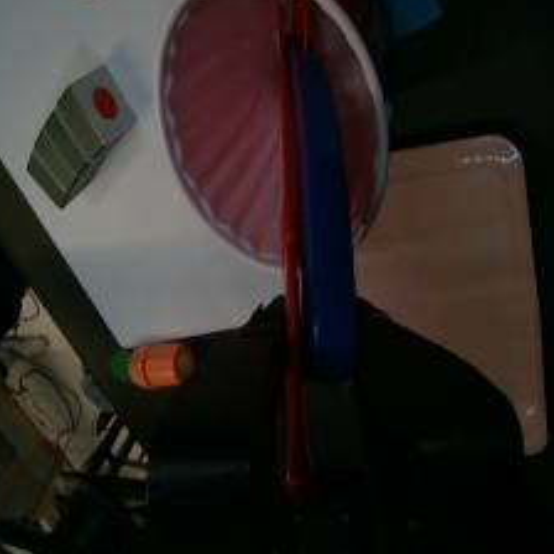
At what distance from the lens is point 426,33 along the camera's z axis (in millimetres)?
207

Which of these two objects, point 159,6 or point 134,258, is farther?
point 134,258

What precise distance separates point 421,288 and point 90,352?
42.6cm

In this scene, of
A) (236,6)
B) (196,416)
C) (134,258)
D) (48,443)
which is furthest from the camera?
(48,443)

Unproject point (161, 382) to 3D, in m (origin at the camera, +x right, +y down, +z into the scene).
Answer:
(-0.124, 0.085, 0.425)

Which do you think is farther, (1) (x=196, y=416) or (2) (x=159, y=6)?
(2) (x=159, y=6)

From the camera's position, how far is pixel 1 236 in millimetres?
456

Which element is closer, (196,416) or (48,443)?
(196,416)

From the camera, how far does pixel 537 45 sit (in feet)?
0.627

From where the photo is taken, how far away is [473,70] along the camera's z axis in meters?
0.207

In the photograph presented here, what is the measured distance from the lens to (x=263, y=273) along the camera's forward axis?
33.2 cm

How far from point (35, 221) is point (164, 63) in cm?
33.7

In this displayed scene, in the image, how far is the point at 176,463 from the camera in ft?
0.234

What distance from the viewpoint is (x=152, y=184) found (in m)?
0.329

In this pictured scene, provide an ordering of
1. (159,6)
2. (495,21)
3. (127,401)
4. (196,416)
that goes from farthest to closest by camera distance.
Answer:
(127,401)
(159,6)
(495,21)
(196,416)

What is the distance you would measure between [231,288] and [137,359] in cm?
15.3

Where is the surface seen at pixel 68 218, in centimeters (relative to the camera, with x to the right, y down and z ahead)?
(-20.9, -4.4, 39.3)

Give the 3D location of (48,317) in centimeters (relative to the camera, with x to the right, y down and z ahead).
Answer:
(-119.7, 16.0, 205.9)

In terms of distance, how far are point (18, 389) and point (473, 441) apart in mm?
3181

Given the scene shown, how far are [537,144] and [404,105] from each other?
7.7 centimetres

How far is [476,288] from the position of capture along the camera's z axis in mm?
266

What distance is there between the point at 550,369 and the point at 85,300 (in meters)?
0.461

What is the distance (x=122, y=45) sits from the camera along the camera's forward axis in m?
0.277
